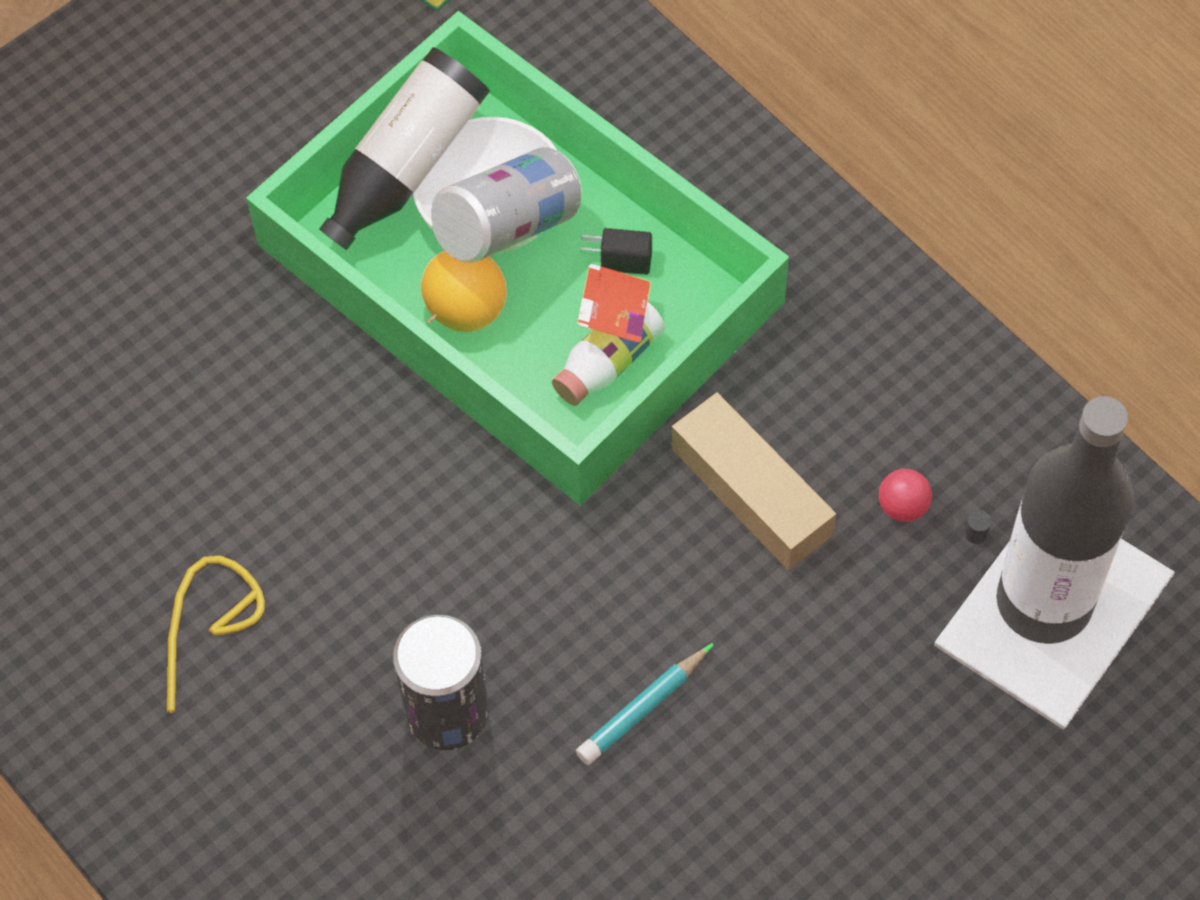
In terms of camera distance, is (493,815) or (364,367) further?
(364,367)

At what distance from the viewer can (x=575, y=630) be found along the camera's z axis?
2131 millimetres

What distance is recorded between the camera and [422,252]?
2.294m

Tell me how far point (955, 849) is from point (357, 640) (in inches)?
19.78

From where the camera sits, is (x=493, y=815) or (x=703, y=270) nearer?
(x=493, y=815)

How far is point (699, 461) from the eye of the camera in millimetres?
2167

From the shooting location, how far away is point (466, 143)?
7.589 ft

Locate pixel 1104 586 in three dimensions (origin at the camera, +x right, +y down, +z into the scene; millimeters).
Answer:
(392, 106, 2055)

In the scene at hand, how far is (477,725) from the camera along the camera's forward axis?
2.067 meters

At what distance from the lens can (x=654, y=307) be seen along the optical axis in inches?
89.17

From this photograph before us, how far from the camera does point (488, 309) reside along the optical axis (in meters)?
2.211

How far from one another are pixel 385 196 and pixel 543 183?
0.457ft

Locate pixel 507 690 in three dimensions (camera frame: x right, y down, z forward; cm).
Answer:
(-7.4, 19.2, 210.8)

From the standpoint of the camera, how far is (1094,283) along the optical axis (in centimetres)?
320.2

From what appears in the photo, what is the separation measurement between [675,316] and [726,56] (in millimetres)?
1174

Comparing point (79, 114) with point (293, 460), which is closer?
point (293, 460)

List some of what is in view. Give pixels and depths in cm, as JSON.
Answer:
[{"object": "bottle", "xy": [404, 144], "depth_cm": 221.9}, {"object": "card", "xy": [614, 303], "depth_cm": 220.2}]

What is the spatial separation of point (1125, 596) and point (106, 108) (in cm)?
100.1
